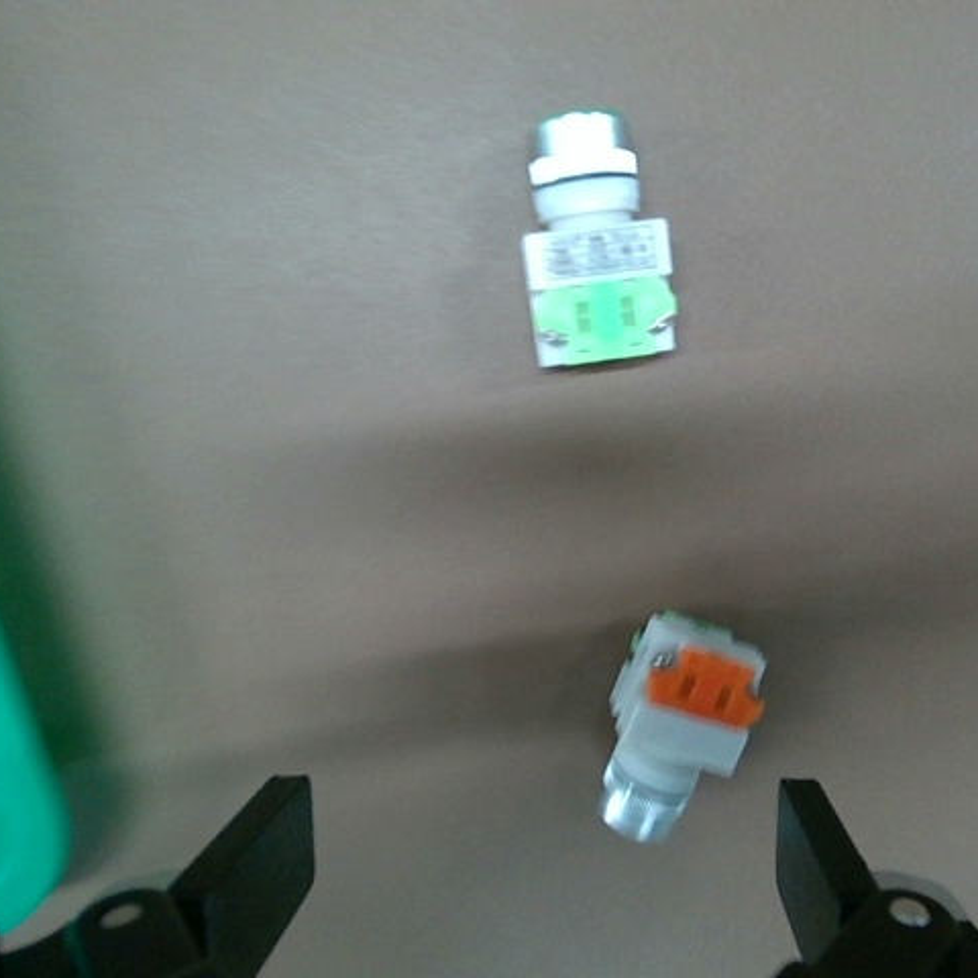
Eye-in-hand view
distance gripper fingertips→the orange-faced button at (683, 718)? approx. 7.7 cm
